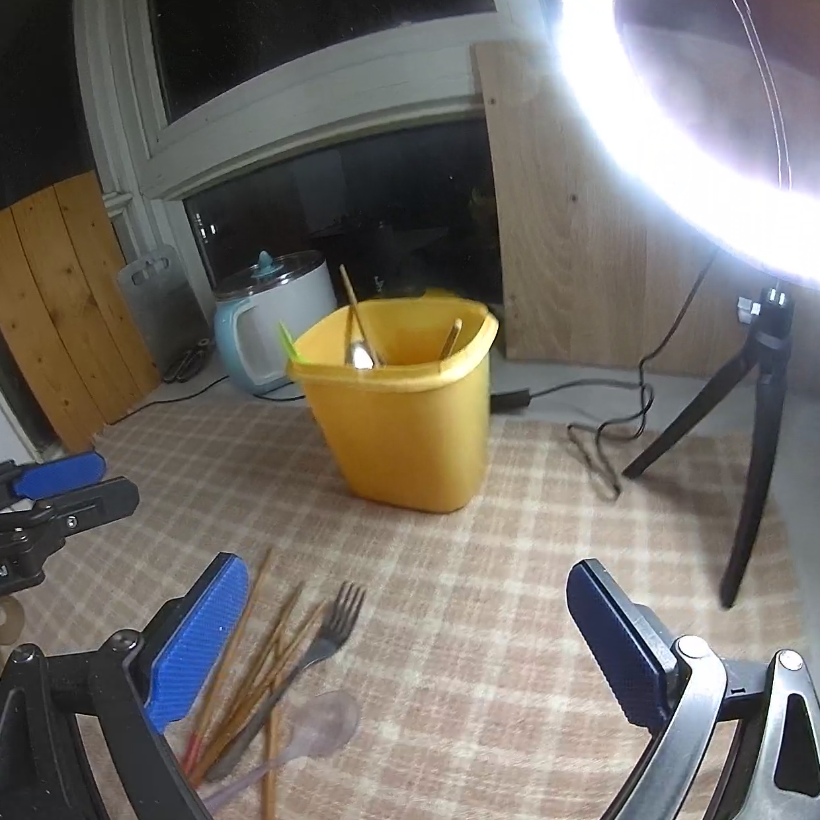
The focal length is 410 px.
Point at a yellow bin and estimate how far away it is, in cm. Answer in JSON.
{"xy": [408, 424], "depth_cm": 26.5}
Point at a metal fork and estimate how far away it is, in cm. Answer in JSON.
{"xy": [335, 626], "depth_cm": 26.1}
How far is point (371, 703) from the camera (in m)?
0.216
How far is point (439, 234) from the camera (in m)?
0.546
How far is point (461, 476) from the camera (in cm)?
30.6
